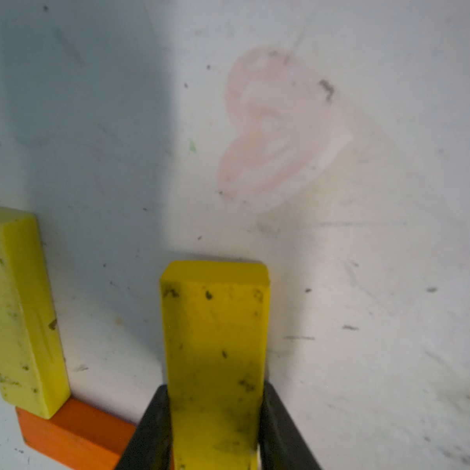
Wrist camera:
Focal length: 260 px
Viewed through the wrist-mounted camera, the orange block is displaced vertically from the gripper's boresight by 4 cm down.
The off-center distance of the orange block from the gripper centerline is 6 cm left.
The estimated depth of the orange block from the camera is 12 cm.
